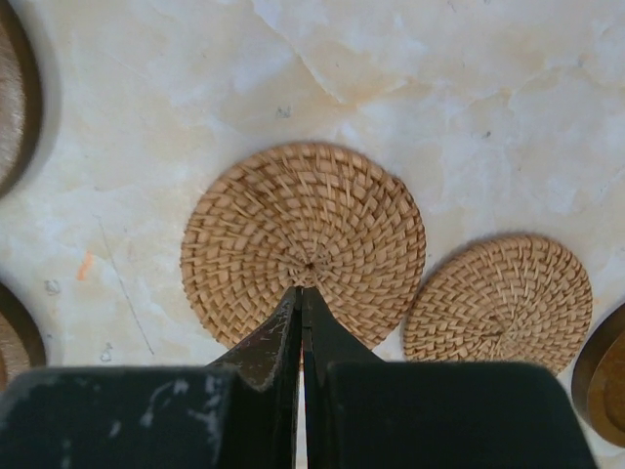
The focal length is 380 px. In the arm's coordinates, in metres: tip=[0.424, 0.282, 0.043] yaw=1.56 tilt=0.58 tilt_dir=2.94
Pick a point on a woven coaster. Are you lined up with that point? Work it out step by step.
Woven coaster: at (303, 214)
Going straight down, the gripper lands at: (298, 271)
Offset right in the picture: about 0.002 m
Offset up in the picture: about 0.026 m
Picture right, in the arm's axes = (cos(yaw), sin(yaw)) = (cos(1.56), sin(1.56)) = (0.011, 1.000)
Picture up, in the arm's axes = (-sin(yaw), cos(yaw)) = (-1.000, 0.011)
Move = offset right * picture right + offset up * picture up = 0.002 * (0.011, 1.000) + 0.026 * (-1.000, 0.011) = (-0.026, 0.002) m
Target = tip + move = (0.424, 0.282) + (-0.026, 0.002) = (0.398, 0.284) m
Length of the move = sqrt((-0.026)^2 + 0.002^2) = 0.026 m
Lined up (within 0.02 m)? 0.026 >= 0.02, so no
